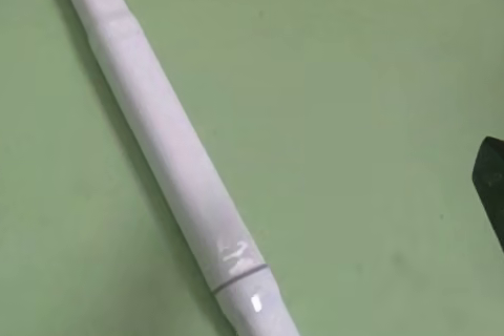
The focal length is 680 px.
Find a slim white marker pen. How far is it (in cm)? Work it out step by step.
Location: (237, 274)
Endpoints: (162, 190), (211, 164)
Apparent size = sqrt((211 - 162)**2 + (190 - 164)**2) = 55 px
Physical size ~ 1.6 cm
Depth = focal length * physical size / apparent size = 680 * 1.6 / 55 = 19.8 cm
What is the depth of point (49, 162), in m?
0.20
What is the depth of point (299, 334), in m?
0.19
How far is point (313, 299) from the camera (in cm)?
19.9
